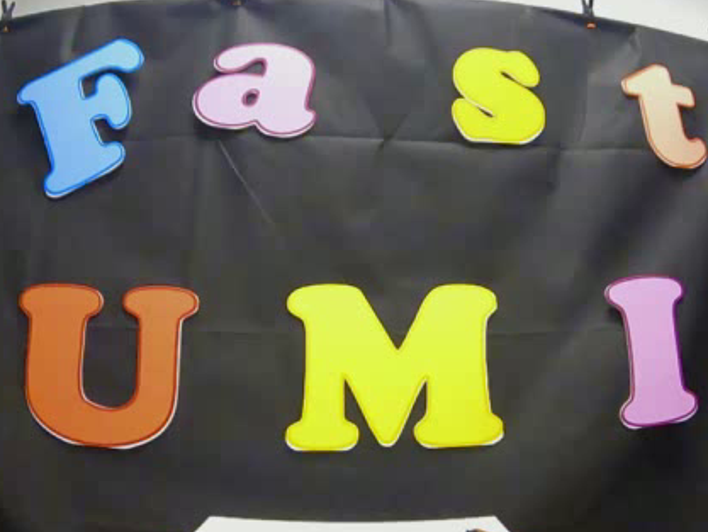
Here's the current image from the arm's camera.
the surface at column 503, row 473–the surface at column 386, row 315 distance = 0.35 m.
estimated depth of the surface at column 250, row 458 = 0.78 m.
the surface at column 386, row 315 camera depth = 0.86 m.
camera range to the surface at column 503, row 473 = 0.78 m.
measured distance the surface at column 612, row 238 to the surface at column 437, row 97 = 0.44 m.
